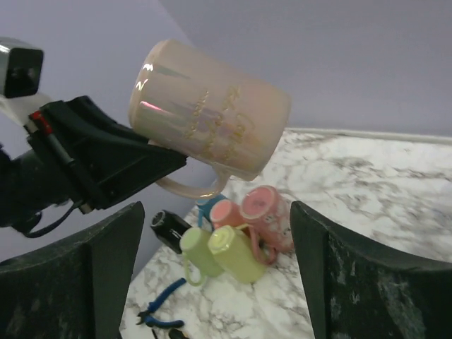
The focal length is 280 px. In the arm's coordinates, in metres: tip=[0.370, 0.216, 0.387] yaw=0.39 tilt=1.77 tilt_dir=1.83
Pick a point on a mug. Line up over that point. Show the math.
Mug: at (200, 109)
Going straight down, the gripper lands: below the image
Offset right in the image ≈ 0.000 m
Offset up in the image ≈ 0.083 m
Image right, in the arm's axes = (cos(yaw), sin(yaw)) = (cos(0.39), sin(0.39)) = (0.925, 0.380)
Image up, in the arm's axes = (-sin(yaw), cos(yaw)) = (-0.380, 0.925)
Move = offset right × image right + offset up × image up = 0.000 × (0.925, 0.380) + 0.083 × (-0.380, 0.925) = (-0.032, 0.077) m
Goal = tip + move = (0.370, 0.216) + (-0.032, 0.077) = (0.338, 0.293) m
Length of the move = √((-0.032)² + 0.077²) = 0.083 m
Lined up to begin with (within 0.02 m)? 0.083 ≥ 0.02, so no
